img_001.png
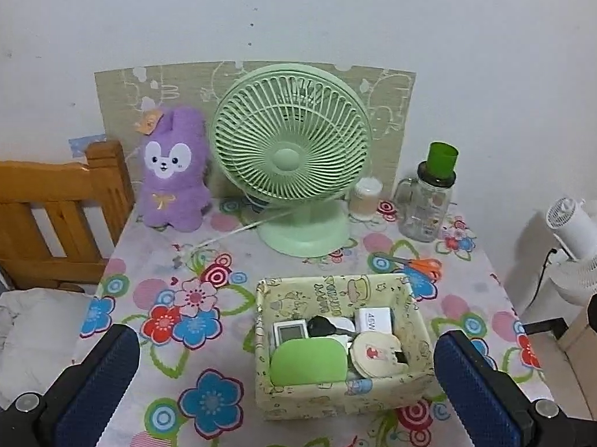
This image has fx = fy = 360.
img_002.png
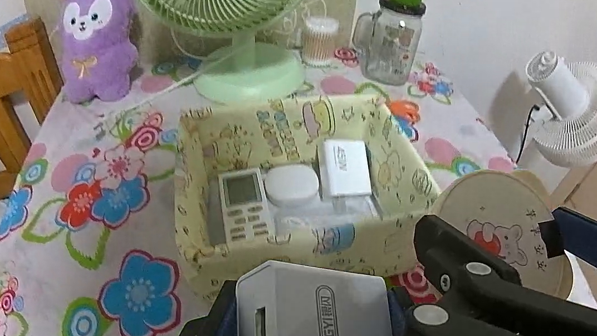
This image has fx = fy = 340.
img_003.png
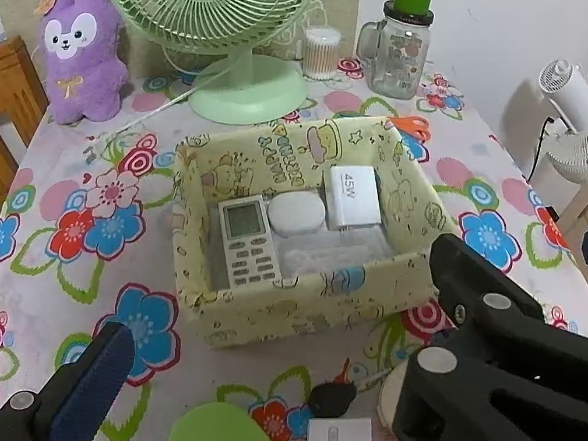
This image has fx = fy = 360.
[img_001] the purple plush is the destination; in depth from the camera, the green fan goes farther
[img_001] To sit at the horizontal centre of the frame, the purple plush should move right.
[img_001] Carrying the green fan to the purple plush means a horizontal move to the left in the frame.
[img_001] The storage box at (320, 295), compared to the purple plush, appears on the right side in the image.
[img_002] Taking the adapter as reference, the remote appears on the left side in the photo.
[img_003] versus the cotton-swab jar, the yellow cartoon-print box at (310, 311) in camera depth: closer
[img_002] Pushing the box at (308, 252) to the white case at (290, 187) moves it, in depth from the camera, farther
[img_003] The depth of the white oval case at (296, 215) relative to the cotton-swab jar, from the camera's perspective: closer.
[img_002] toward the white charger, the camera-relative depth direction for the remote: closer
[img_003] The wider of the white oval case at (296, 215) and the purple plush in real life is the purple plush.
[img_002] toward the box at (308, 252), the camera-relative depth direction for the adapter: closer
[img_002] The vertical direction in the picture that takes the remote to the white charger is down.
